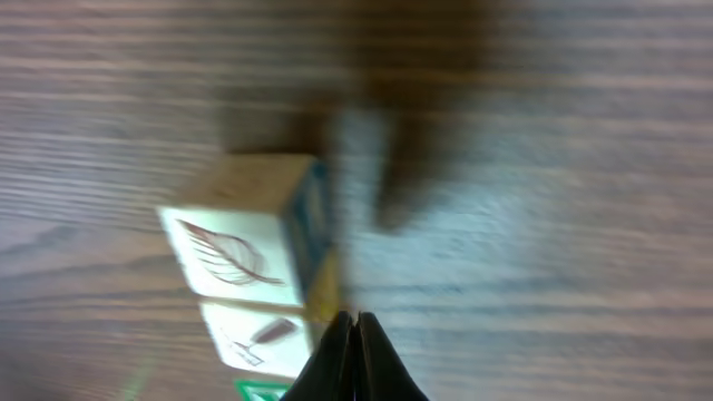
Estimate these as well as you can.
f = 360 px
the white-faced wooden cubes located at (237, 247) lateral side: Left.
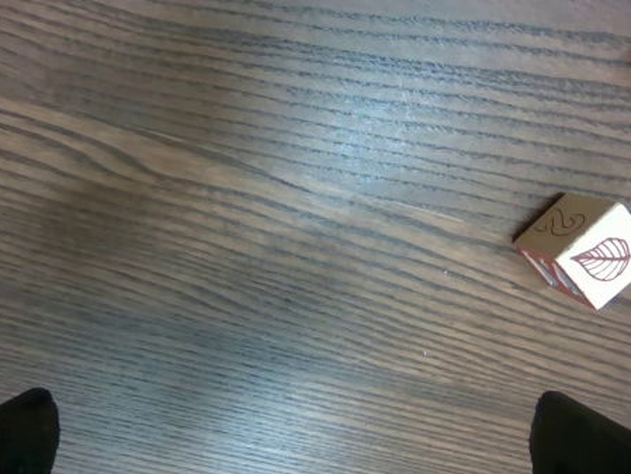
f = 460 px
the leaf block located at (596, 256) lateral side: Right.
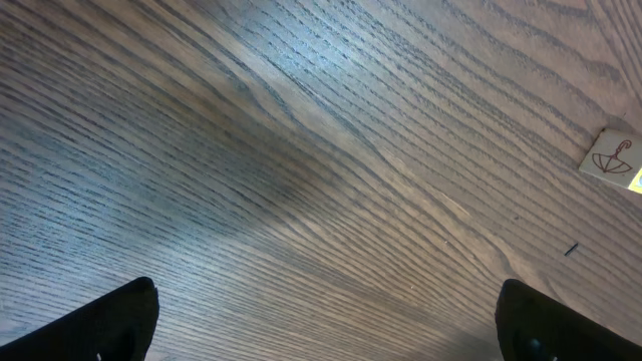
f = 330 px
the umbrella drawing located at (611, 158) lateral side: Right.
